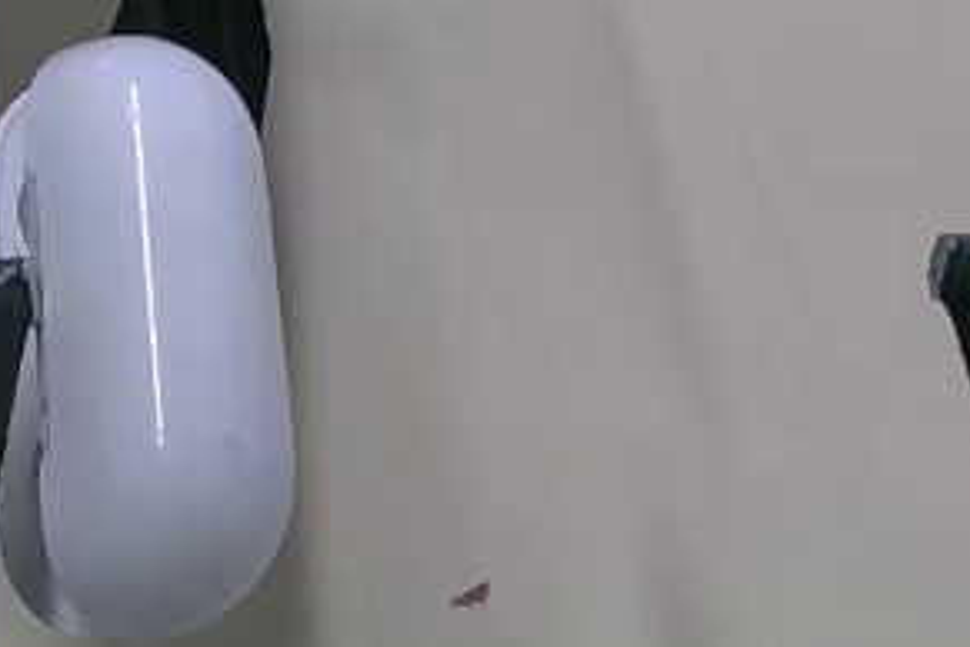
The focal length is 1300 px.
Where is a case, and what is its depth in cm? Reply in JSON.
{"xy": [148, 341], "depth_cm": 10.5}
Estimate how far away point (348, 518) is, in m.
0.217
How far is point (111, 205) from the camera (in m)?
0.112
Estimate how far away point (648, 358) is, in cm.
24.4
